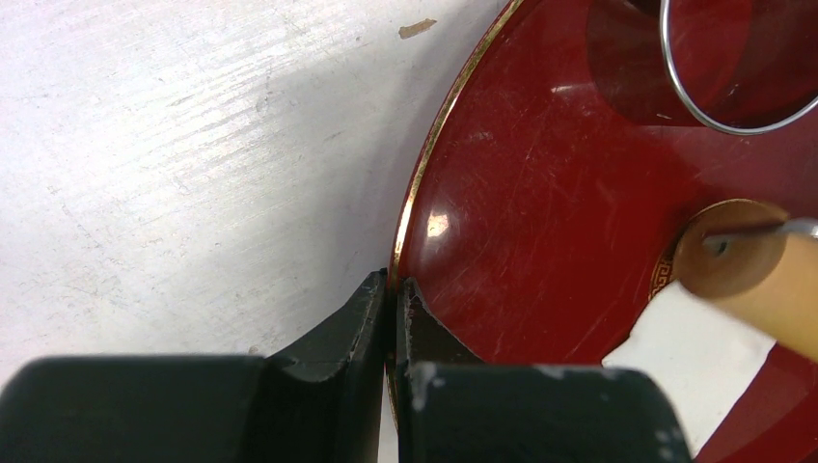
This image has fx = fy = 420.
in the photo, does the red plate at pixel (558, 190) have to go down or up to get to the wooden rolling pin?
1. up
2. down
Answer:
2
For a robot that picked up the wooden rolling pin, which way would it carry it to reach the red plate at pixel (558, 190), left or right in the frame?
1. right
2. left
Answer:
2
